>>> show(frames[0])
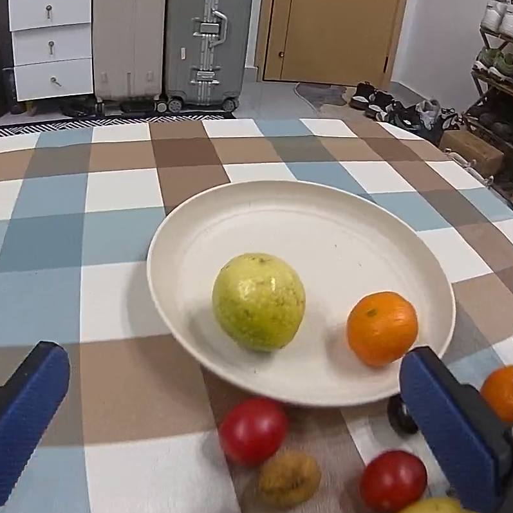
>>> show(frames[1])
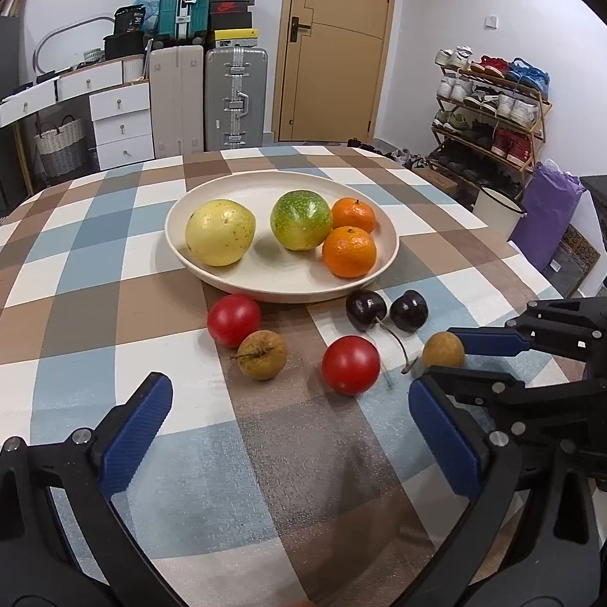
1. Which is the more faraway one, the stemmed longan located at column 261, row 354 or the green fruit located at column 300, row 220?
green fruit
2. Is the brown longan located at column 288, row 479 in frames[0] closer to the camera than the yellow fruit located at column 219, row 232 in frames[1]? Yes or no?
Yes
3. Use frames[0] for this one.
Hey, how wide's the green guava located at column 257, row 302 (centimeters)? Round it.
6
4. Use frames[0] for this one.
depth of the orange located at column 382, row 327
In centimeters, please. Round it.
23
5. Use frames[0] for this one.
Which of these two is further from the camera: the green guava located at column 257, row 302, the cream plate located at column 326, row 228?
cream plate
